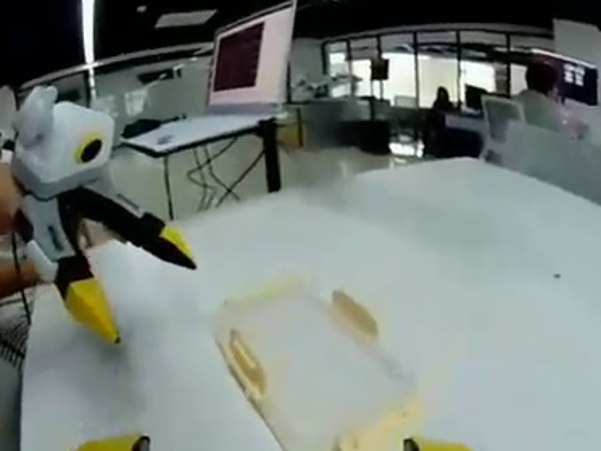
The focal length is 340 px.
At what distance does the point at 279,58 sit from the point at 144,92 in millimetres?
4881

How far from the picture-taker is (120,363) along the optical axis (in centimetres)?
25.5

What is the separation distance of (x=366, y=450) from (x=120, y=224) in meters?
0.265

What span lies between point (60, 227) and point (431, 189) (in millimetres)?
668

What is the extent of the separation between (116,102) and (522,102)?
5.092 metres

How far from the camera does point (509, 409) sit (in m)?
0.194

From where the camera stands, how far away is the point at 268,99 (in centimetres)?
65.7

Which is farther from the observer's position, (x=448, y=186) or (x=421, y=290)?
(x=448, y=186)

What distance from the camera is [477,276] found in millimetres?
370

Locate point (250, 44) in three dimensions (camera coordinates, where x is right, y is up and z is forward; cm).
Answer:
(-10.0, 42.1, 69.9)

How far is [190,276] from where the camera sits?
0.394 m

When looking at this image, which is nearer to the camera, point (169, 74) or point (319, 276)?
point (319, 276)

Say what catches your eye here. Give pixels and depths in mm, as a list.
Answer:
- container (310, 371): 244 mm
- monitor (253, 58): 692 mm

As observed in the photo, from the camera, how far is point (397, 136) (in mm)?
4902

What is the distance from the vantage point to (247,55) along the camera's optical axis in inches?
27.94

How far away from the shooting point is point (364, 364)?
0.247m

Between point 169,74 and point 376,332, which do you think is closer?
point 376,332

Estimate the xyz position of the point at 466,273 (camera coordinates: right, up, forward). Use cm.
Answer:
(20.3, -4.9, 37.9)
